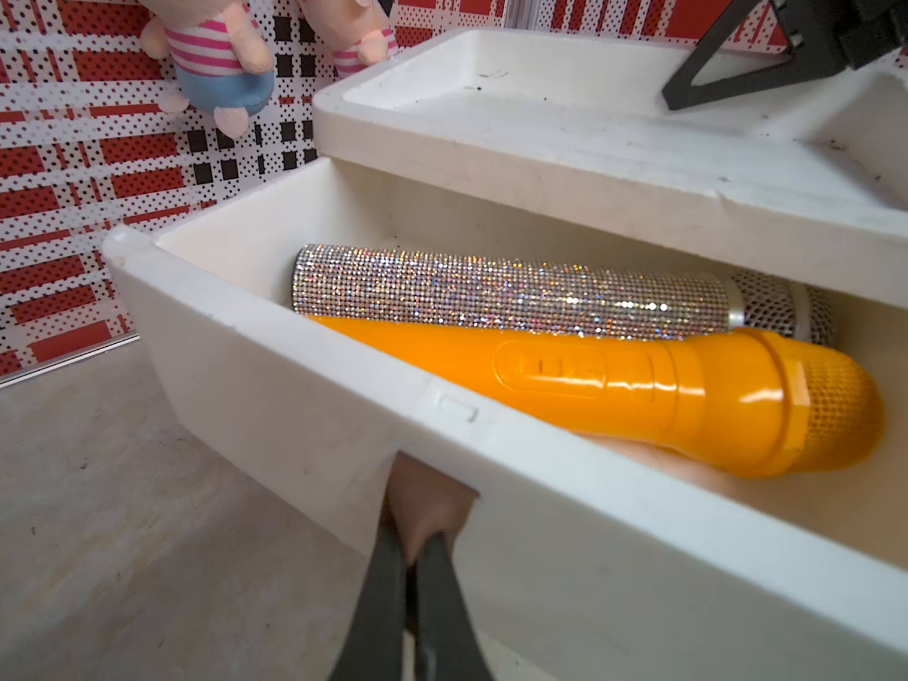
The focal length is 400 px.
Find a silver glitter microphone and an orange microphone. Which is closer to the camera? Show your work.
Silver glitter microphone: pixel (359, 283), depth ≈ 18.1 cm
Orange microphone: pixel (757, 402), depth ≈ 13.8 cm
Depths: 13.8 < 18.1
Closer to the camera: orange microphone
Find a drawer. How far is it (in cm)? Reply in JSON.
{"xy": [638, 565], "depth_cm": 7.8}
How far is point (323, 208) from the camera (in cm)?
21.1
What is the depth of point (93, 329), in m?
0.456
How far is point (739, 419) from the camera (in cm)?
14.0
